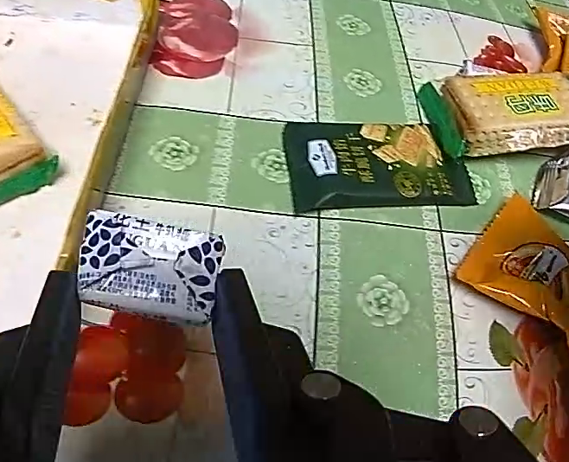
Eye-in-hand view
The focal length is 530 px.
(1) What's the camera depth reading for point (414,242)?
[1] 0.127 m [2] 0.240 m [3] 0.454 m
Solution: [2] 0.240 m
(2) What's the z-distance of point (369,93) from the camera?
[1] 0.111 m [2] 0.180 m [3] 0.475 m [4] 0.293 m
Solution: [4] 0.293 m
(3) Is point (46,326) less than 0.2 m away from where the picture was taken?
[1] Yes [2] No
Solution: [1] Yes
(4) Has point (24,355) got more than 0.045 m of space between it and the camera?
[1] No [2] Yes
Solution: [2] Yes
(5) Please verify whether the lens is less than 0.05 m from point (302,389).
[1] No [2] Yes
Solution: [1] No
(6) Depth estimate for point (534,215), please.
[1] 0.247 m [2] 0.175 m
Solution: [1] 0.247 m
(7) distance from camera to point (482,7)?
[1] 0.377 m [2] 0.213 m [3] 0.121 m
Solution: [1] 0.377 m
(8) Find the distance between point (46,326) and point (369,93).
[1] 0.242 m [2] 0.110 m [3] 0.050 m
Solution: [1] 0.242 m
